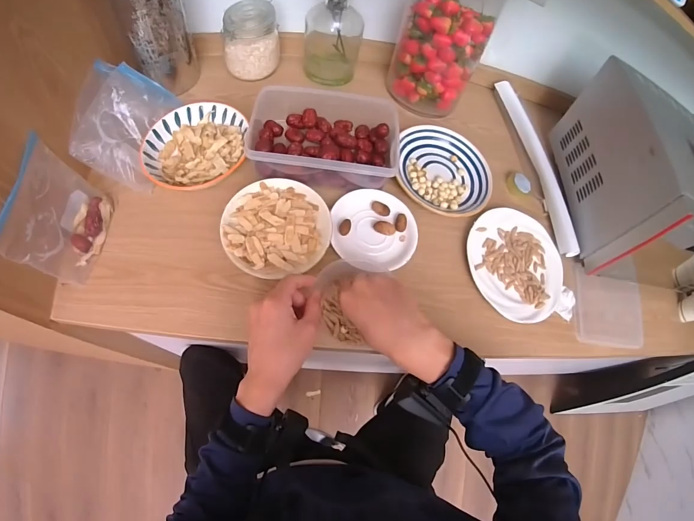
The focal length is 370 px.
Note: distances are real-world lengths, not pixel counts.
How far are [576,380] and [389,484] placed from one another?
1240 mm

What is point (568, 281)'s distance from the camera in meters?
0.564

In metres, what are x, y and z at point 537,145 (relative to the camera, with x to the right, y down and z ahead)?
(0.374, -0.225, 0.621)

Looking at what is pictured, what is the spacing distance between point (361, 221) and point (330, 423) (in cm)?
88.4

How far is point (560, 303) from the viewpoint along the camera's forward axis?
0.535 meters

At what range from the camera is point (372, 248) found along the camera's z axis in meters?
0.522

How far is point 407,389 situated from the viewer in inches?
15.49

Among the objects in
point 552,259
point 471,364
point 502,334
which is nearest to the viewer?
point 471,364

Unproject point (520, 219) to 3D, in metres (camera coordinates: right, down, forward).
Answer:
(0.298, -0.074, 0.580)

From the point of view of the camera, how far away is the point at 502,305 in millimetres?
519

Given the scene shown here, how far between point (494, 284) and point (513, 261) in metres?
0.055

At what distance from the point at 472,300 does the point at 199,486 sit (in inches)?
17.17

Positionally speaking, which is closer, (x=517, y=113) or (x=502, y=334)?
(x=502, y=334)

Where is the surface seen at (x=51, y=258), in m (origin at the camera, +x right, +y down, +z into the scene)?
(-0.421, -0.013, 0.405)

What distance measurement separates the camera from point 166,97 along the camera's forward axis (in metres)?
0.523

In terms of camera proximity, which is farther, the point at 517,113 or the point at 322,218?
the point at 517,113

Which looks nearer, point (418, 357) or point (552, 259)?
point (418, 357)

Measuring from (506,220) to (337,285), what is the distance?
12.28 inches

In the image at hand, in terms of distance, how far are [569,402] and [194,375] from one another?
4.675ft

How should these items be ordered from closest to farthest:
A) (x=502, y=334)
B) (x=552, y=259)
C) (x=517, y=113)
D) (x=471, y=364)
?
(x=471, y=364) → (x=502, y=334) → (x=552, y=259) → (x=517, y=113)

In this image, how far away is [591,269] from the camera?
54.9 centimetres

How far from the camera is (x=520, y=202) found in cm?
61.4

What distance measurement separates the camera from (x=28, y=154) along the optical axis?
33.1cm
